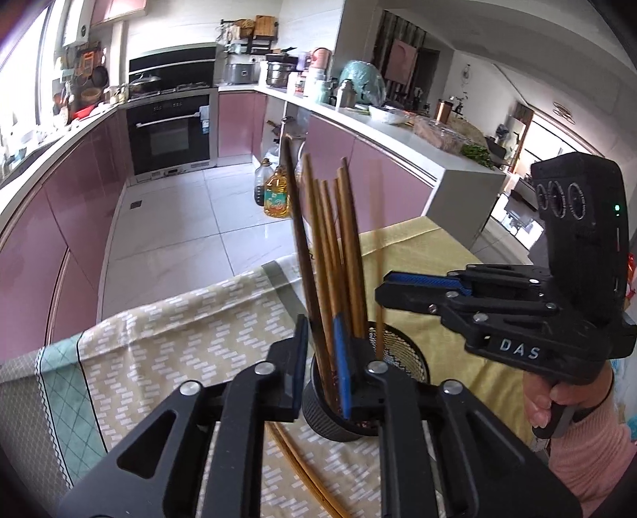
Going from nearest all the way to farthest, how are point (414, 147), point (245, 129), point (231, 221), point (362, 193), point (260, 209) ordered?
point (414, 147) < point (362, 193) < point (231, 221) < point (260, 209) < point (245, 129)

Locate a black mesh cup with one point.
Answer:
[402, 354]

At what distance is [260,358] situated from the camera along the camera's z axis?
0.238 meters

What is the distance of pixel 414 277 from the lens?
152 millimetres

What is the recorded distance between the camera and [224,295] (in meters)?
0.271

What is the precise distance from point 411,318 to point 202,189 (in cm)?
192.5

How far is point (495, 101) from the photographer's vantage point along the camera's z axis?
3556mm

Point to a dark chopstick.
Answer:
(296,222)

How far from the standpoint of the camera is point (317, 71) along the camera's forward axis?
130.4cm

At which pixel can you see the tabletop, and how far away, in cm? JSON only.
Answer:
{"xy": [179, 339], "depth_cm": 22.6}

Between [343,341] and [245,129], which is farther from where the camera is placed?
[245,129]

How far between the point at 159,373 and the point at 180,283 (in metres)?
1.086

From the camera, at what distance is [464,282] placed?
14.7 centimetres

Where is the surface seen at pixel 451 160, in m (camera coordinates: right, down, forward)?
(0.443, -0.327, 0.693)

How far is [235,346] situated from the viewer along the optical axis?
24.2 centimetres

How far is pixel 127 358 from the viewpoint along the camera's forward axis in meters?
0.186

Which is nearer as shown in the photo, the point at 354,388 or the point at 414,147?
the point at 354,388

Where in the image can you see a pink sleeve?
(589,450)

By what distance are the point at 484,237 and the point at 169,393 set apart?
3525mm

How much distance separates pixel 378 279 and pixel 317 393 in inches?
8.71

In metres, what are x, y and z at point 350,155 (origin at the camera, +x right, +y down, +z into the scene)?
(0.125, -0.424, 0.945)
